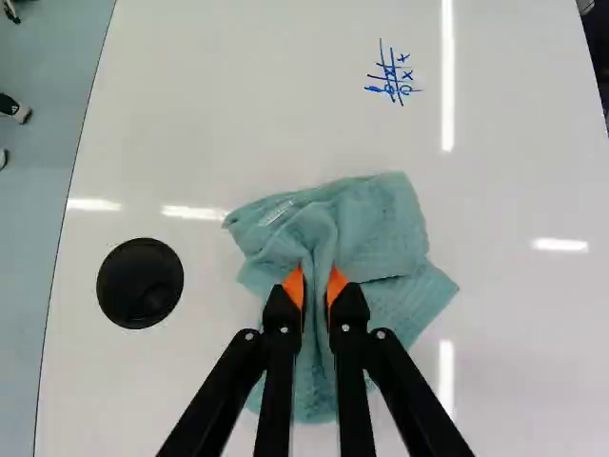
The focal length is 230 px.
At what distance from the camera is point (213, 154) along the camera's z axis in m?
0.247

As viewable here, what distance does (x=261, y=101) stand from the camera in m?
0.254

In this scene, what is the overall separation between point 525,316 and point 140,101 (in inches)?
18.62

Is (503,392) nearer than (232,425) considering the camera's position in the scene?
No

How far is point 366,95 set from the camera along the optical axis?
25.3cm

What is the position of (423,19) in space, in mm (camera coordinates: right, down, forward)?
(134, -264, 265)

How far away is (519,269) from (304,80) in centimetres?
30.5

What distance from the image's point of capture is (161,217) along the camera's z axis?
0.239 metres

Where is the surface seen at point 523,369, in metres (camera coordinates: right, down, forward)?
(0.204, 0.127, 0.213)

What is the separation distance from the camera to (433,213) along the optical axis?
9.24 inches

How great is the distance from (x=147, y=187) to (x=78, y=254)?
0.101 metres

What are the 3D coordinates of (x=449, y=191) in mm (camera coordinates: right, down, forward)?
(143, -49, 237)

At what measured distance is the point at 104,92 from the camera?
0.259 meters

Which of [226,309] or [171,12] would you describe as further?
[171,12]

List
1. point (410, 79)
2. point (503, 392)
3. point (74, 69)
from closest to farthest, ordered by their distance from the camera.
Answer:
1. point (503, 392)
2. point (410, 79)
3. point (74, 69)

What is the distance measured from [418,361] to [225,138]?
30.3 cm

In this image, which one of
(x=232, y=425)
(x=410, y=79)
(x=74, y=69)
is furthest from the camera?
(x=74, y=69)

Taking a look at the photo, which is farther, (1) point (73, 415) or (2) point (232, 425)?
(1) point (73, 415)

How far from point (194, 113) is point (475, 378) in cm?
39.9

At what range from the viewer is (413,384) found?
0.098 meters

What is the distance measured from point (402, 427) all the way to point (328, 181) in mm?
203

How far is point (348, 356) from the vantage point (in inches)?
4.39

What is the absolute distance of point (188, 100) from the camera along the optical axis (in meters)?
0.256
